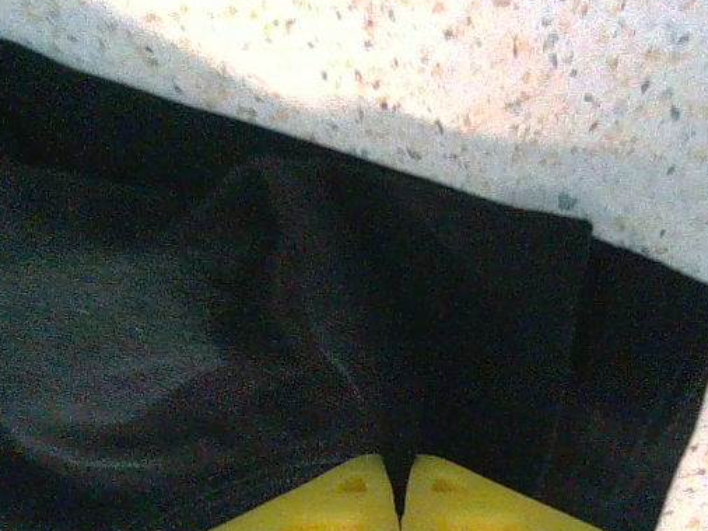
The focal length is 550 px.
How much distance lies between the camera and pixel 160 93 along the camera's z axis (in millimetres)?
153

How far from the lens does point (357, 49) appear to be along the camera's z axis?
0.446ft

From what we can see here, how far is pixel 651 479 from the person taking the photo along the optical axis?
0.118 metres

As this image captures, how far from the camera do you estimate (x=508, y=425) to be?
0.398 ft

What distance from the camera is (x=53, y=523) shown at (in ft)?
0.486

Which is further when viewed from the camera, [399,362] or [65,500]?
[65,500]

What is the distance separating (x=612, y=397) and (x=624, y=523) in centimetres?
3.0

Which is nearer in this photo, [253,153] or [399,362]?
[399,362]

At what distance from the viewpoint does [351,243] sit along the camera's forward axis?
12.9 centimetres

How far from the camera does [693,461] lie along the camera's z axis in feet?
0.383

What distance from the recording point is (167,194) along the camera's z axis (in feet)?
0.469

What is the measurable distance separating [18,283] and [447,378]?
0.329 ft

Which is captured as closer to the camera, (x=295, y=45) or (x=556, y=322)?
(x=556, y=322)

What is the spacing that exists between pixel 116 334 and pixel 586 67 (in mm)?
122

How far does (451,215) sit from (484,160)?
1.5 cm

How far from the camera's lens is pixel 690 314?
4.51 inches

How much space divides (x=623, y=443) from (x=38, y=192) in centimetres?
14.6

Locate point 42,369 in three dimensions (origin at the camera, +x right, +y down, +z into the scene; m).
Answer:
(-0.073, 0.024, 0.132)

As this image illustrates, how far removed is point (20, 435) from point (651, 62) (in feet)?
0.566

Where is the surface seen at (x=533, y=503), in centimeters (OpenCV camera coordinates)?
(2.4, 3.2, 7.0)

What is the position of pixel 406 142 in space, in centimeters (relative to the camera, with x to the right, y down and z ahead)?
(1.3, -3.0, 13.3)
